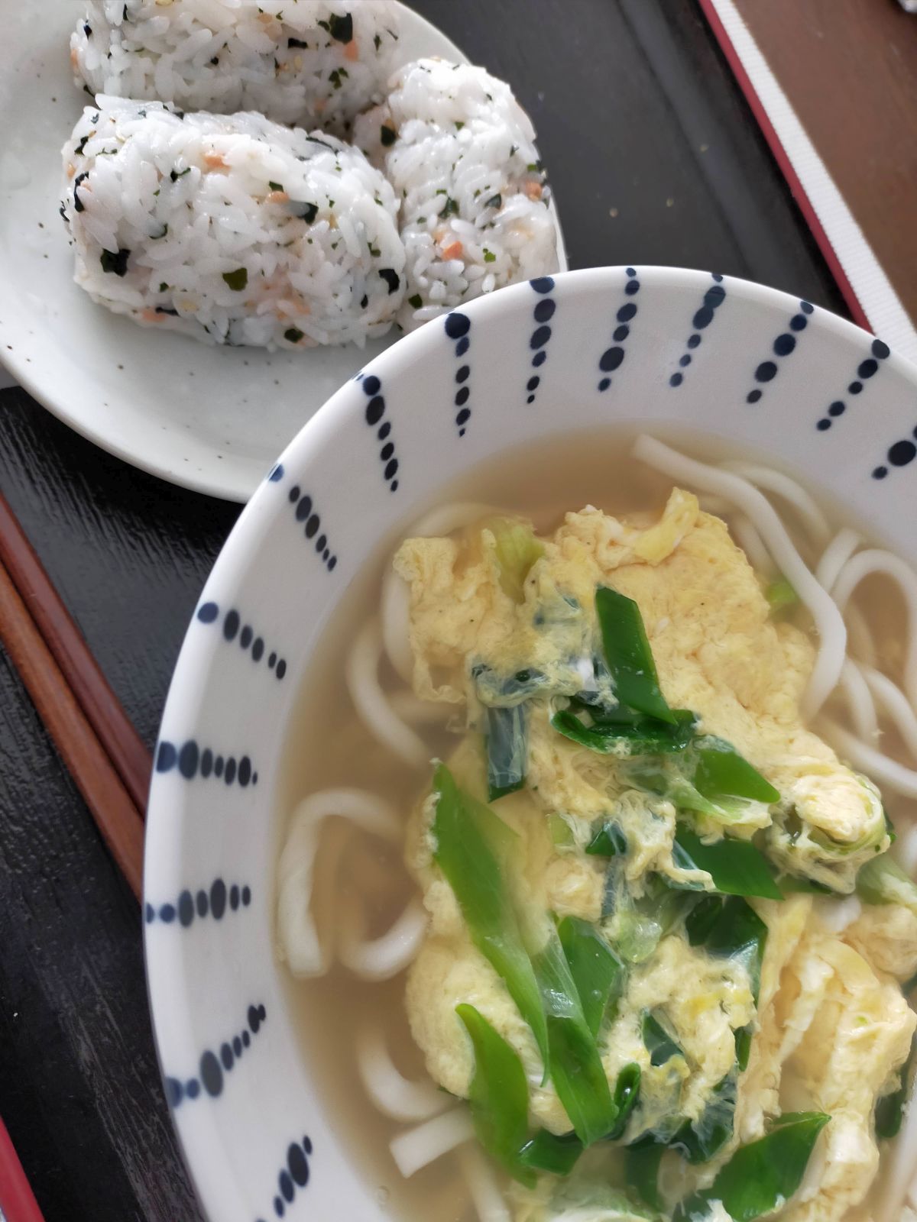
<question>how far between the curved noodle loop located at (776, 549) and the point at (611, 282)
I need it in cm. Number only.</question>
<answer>7.9</answer>
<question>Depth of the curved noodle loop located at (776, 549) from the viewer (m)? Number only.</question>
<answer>0.260</answer>
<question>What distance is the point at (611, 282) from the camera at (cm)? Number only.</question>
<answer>20.7</answer>
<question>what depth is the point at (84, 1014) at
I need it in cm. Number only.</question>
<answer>22.6</answer>
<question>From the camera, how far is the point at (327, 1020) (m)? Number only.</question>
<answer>0.224</answer>
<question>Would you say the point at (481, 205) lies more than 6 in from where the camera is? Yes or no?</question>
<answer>yes</answer>
